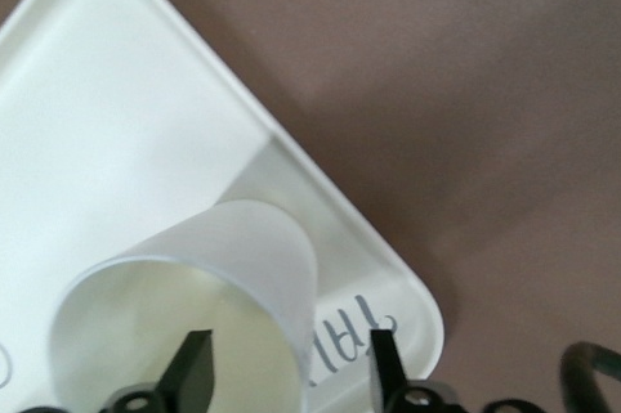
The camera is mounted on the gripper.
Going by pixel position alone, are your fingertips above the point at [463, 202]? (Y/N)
N
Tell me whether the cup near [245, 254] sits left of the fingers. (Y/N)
Y
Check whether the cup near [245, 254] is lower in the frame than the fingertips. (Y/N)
N
